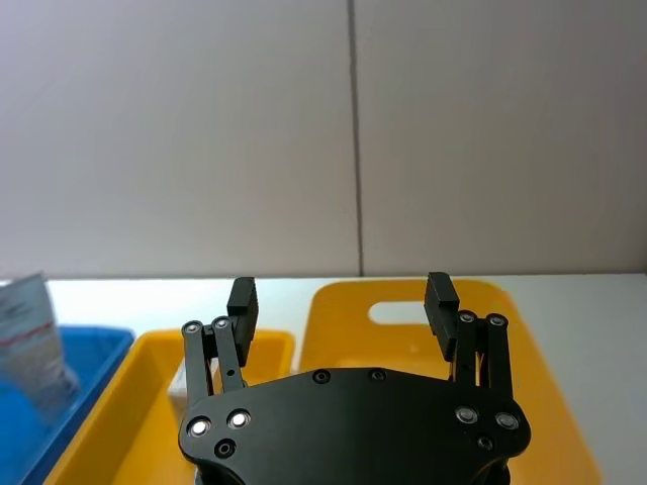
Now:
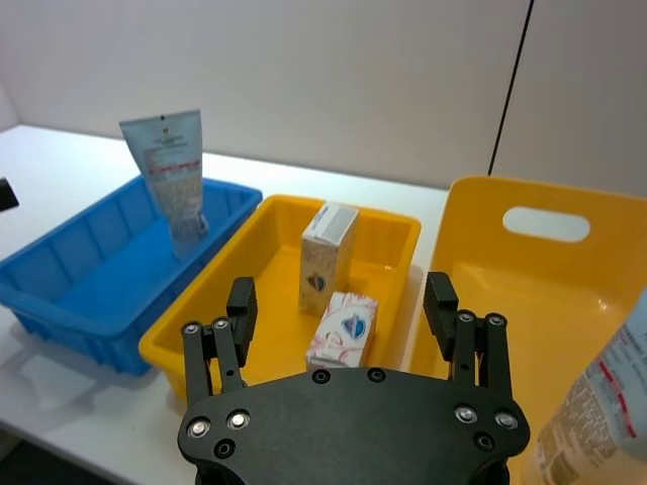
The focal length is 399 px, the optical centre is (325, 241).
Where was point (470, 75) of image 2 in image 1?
[320, 178]
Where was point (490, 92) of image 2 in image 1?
[341, 190]
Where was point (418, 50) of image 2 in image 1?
[268, 162]
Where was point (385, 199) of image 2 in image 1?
[269, 300]
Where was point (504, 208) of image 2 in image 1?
[369, 305]
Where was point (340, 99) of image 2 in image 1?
[206, 212]
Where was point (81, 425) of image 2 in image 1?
out of view
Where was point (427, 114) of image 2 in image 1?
[290, 215]
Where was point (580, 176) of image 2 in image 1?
[436, 247]
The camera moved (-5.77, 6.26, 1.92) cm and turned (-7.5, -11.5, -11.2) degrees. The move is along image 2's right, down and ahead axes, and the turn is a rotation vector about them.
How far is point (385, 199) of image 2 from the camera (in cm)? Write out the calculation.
Match in image 1: (269, 300)
Lens distortion: small
With the camera's turn undone = (269, 300) rotated by (7.5, 11.5, 11.2) degrees = (344, 243)
Disparity in y = 243 − 199 = 44 px
Pixels from centre = 243 − 241 = 2 px
Depth = (focal length × move down − pixels from centre × move ahead) / disparity = (399 × 6.26 − 2 × 1.92) / 44 = (2497.74 − 3.84) / 44 = 2493.9 / 44 = 56.7 cm
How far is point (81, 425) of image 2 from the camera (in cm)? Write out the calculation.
Match in image 1: out of view, so can't triangulate
Depth ≈ 31.8 cm
